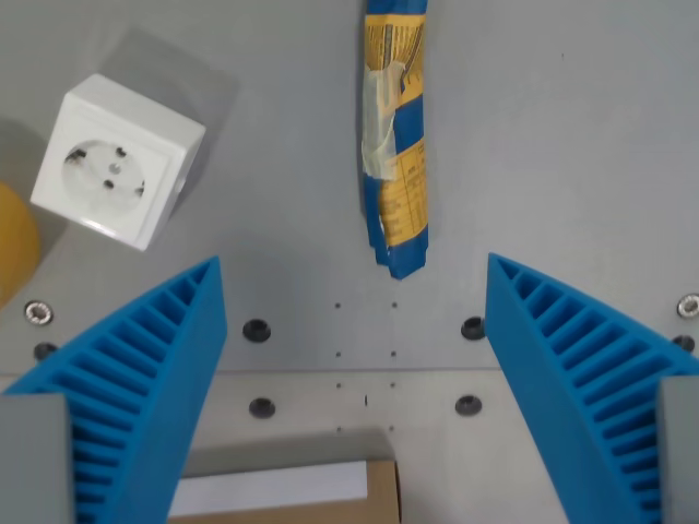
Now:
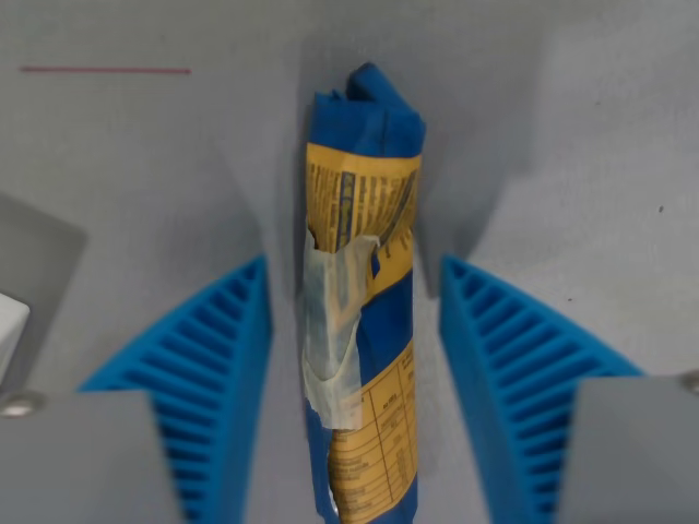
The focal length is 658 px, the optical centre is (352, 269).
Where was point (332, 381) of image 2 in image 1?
[381, 148]
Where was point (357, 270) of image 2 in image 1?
[393, 83]
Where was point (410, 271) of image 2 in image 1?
[421, 95]
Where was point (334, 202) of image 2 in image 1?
[382, 42]
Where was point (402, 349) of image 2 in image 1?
[418, 140]
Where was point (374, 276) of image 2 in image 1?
[401, 93]
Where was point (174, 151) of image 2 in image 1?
[289, 28]
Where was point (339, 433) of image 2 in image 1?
[384, 183]
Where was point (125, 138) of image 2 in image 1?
[262, 21]
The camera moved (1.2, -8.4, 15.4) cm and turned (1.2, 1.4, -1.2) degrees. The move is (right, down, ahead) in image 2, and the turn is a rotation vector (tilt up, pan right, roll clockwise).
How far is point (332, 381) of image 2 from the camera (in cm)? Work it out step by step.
Same point in image 1: (381, 148)
Lens distortion: small
With the camera's turn undone = (381, 148) rotated by (-1.2, -1.4, 1.2) degrees = (367, 163)
Shift in y = 163 - 381 = -218 px
Pixels from centre = 163 - 269 = -106 px
Depth = (focal length * move down - pixels from centre * move ahead) / shift = (658 * (-8.4) - (-106) * 15.4) / (-218) = (-5527.2 - (-1632.4)) / (-218) = -3894.8 / (-218) = 17.9 cm
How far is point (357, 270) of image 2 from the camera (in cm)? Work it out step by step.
Same point in image 1: (393, 83)
Lens distortion: small
With the camera's turn undone = (393, 83) rotated by (-1.2, -1.4, 1.2) degrees = (380, 99)
Shift in y = 99 - 270 = -171 px
Pixels from centre = 99 - 269 = -170 px
Depth = (focal length * move down - pixels from centre * move ahead) / shift = (658 * (-8.4) - (-170) * 15.4) / (-171) = (-5527.2 - (-2618)) / (-171) = -2909.2 / (-171) = 17.0 cm
